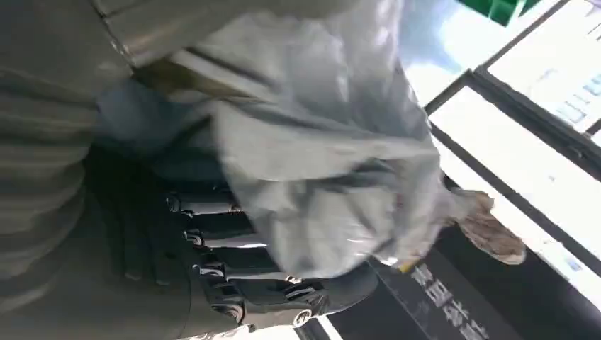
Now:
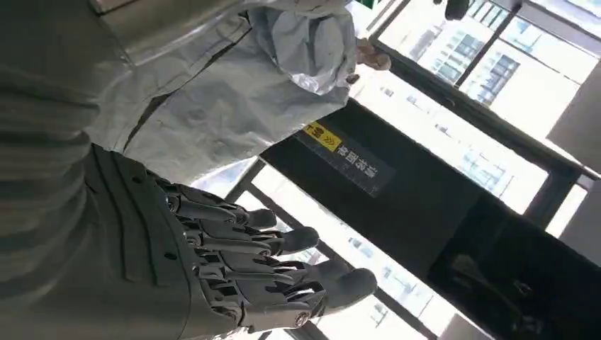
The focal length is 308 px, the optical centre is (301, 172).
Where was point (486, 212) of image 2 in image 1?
out of view
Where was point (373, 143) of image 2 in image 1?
[485, 274]
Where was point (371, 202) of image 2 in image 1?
out of view
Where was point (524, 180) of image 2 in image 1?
out of view
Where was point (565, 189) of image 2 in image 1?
out of view
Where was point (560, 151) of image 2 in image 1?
out of view
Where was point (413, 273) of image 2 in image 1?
out of view
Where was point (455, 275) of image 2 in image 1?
out of view
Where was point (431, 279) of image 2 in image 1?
out of view
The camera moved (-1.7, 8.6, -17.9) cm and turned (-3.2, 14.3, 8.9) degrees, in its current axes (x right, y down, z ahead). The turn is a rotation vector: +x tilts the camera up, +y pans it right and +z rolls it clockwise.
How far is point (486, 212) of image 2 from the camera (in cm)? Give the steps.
Match in image 1: out of view, so can't triangulate
Depth ≈ 40.1 cm
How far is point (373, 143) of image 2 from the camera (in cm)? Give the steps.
Match in image 1: (485, 274)
Lens distortion: small
With the camera's turn undone = (485, 274) rotated by (3.2, -14.3, -8.9) degrees = (401, 225)
Disparity in y = 225 - 143 = 82 px
Pixels from centre = 225 - 172 = 53 px
Depth = (focal length × move down - pixels from centre × move ahead) / disparity = (308 × 8.6 - 53 × (-17.9)) / 82 = (2648.8 - (-948.7)) / 82 = 3597.5 / 82 = 43.9 cm
